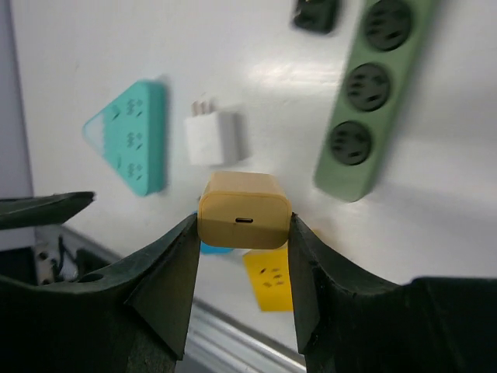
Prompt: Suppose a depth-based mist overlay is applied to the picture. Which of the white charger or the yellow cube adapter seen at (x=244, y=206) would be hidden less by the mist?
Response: the yellow cube adapter

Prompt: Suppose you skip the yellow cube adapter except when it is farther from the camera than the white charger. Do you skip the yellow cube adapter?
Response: yes

